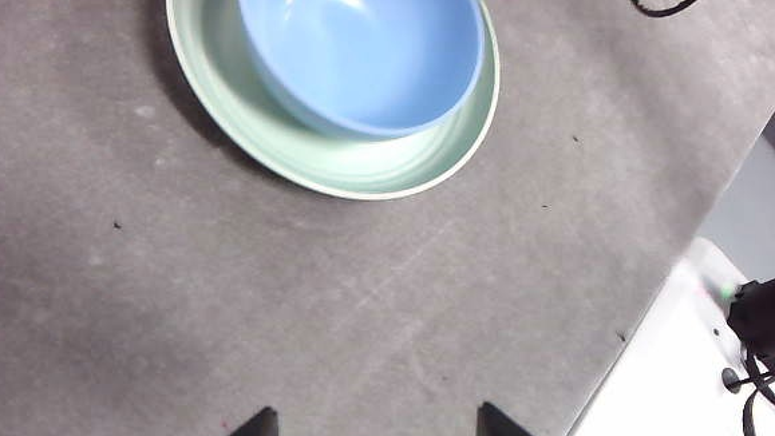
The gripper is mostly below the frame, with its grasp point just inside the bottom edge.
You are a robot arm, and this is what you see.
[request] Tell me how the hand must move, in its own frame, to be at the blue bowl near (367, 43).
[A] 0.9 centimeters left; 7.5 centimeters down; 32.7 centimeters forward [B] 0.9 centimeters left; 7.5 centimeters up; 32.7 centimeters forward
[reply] B
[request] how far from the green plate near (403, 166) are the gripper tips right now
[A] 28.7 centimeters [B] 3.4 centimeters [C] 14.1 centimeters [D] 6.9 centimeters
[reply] A
